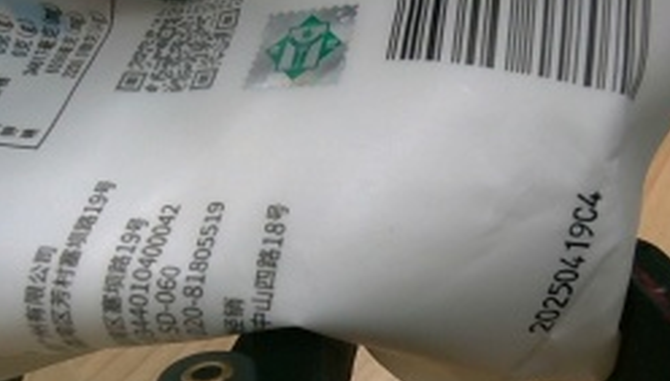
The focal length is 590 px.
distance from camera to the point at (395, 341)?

6.3 centimetres

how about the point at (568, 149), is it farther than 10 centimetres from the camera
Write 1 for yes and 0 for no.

0

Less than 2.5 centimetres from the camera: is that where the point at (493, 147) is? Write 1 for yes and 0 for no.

0

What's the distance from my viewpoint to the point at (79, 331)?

6.4 centimetres

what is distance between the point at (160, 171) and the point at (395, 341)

3.2 centimetres

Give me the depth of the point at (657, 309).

6.7 centimetres

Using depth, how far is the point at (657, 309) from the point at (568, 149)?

2.5 centimetres

